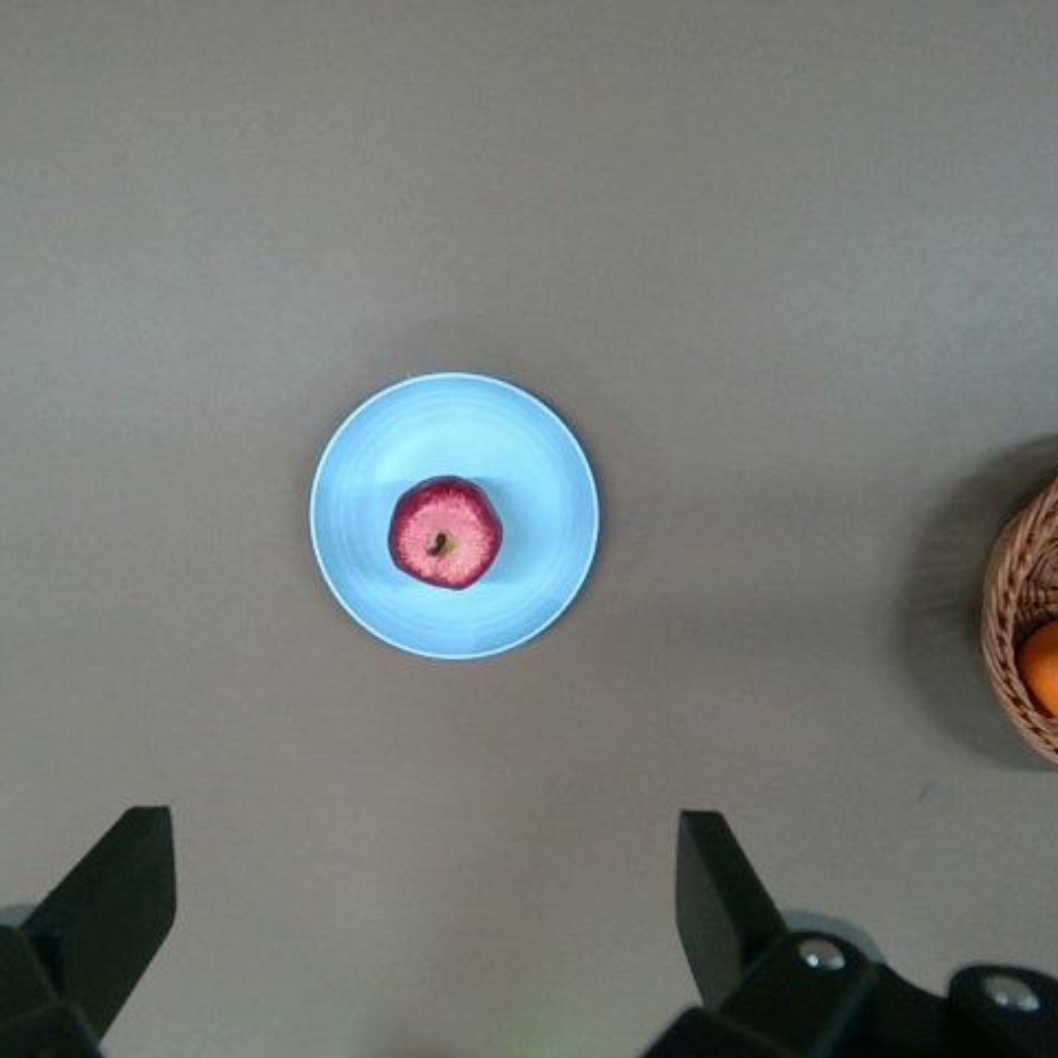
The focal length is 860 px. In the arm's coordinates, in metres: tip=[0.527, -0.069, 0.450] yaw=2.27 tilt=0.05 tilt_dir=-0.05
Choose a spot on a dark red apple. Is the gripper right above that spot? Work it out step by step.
Dark red apple: pixel (444, 530)
Where the gripper would land: (483, 563)
Offset right in the image ~ -0.024 m
Offset up in the image ~ 0.023 m
Image right, in the arm's axes = (cos(yaw), sin(yaw)) = (cos(2.27), sin(2.27)) = (-0.644, 0.765)
Image up, in the arm's axes = (-sin(yaw), cos(yaw)) = (-0.765, -0.644)
Move = offset right * image right + offset up * image up = -0.024 * (-0.644, 0.765) + 0.023 * (-0.765, -0.644) = (-0.002, -0.033) m
Goal = tip + move = (0.527, -0.069) + (-0.002, -0.033) = (0.525, -0.102) m
Length of the move = sqrt((-0.002)**2 + (-0.033)**2) = 0.033 m
Lined up (within 0.02 m)? 0.033 >= 0.02, so no
